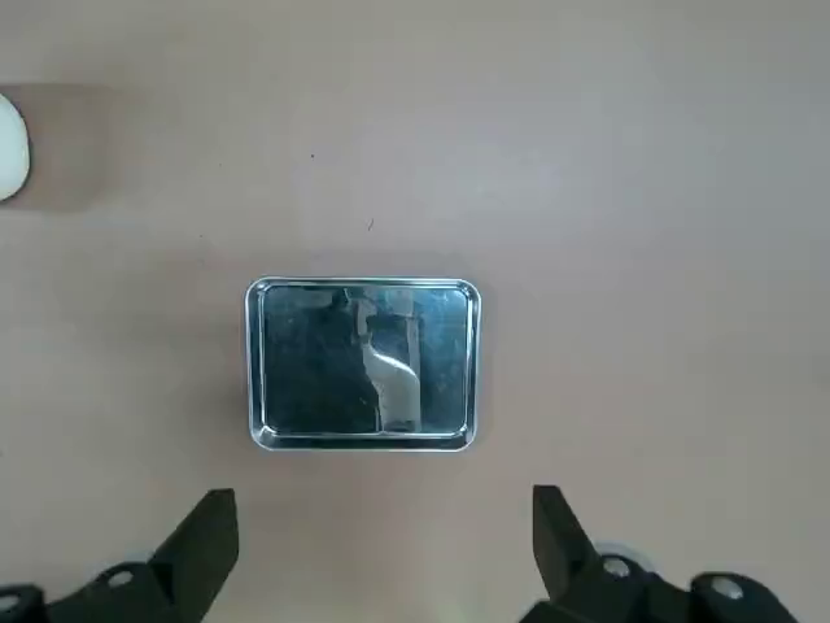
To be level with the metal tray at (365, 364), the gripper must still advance 16.9 inches.
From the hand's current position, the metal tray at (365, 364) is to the left.
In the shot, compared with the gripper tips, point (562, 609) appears lower.
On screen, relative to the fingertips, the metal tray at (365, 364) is higher.
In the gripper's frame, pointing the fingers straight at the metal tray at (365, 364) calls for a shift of 2.1 inches to the left and 2.1 inches down.
